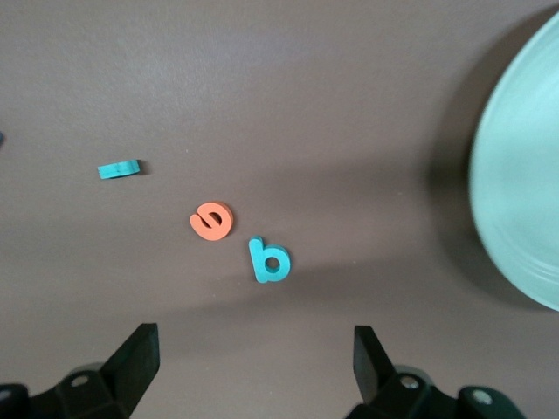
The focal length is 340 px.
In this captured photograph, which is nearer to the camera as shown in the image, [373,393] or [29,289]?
[373,393]

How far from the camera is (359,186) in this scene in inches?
8.61

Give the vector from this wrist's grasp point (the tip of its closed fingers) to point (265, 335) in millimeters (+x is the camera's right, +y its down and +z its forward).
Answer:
(-1, 32, 84)

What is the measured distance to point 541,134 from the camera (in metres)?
0.203

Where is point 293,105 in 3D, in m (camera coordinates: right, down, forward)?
(0.008, -0.065, 0.208)

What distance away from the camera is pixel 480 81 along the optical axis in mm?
201

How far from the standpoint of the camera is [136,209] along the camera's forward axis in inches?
8.97

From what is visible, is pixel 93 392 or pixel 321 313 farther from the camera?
pixel 321 313

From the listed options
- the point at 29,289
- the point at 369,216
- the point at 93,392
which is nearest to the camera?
the point at 93,392

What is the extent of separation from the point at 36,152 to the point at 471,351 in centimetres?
33.3

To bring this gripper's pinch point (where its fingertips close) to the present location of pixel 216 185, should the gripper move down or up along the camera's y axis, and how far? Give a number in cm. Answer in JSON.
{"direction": "up", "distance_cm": 7.6}

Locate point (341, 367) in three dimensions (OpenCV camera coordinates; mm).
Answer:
(45, 118, 252)

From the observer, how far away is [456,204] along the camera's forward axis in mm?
219

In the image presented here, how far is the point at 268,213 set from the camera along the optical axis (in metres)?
0.226

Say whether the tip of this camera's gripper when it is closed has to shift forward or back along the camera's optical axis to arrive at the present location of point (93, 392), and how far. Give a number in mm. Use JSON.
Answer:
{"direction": "back", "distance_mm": 63}

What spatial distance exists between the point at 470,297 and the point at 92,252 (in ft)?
0.876

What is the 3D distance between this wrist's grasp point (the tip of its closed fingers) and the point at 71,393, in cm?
8.3

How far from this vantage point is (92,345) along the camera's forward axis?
255 mm

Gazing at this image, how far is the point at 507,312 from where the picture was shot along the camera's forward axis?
0.236m

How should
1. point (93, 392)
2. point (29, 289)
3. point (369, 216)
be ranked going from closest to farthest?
point (93, 392) → point (369, 216) → point (29, 289)

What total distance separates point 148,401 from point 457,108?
308mm

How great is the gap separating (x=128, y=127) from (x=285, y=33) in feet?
0.372

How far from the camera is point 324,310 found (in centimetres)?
24.1

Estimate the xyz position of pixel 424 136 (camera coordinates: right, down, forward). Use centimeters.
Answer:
(8.9, -4.6, 21.0)

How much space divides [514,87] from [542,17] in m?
0.044

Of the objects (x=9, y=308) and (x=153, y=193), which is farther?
(x=9, y=308)

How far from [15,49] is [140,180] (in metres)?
0.107
